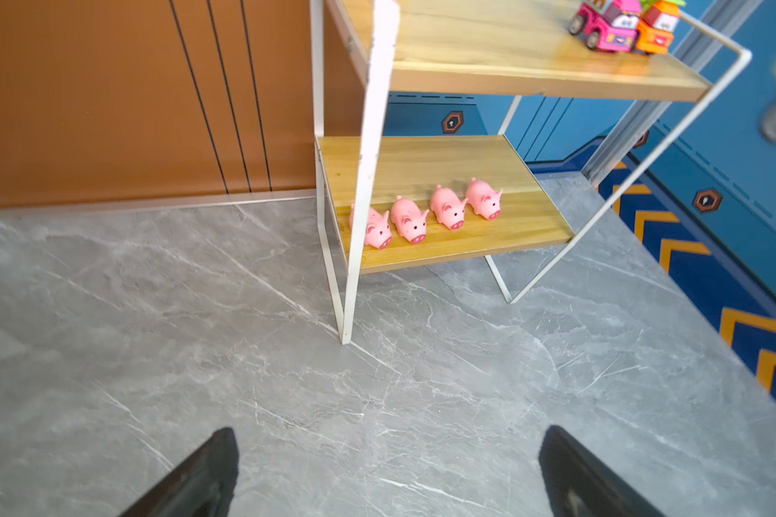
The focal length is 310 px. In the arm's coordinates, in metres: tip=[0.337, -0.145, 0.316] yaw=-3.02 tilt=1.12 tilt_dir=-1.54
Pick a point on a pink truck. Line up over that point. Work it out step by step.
Pink truck: pixel (605, 19)
Spot straight below the gripper: (335, 496)
Offset right in the picture ≈ 0.151 m
Offset up in the picture ≈ 0.256 m
Picture right, in the arm's axes = (cos(yaw), sin(yaw)) = (cos(-3.02), sin(-3.02)) = (-0.993, -0.121)
Picture up, in the arm's axes = (-sin(yaw), cos(yaw)) = (0.121, -0.993)
Move = offset right × picture right + offset up × picture up = 0.151 × (-0.993, -0.121) + 0.256 × (0.121, -0.993) = (-0.119, -0.272) m
Goal = tip + move = (0.337, -0.145) + (-0.119, -0.272) = (0.218, -0.417) m
Length of the move = √((-0.119)² + (-0.272)²) = 0.297 m
Lined up to begin with (within 0.02 m)? 0.297 ≥ 0.02, so no
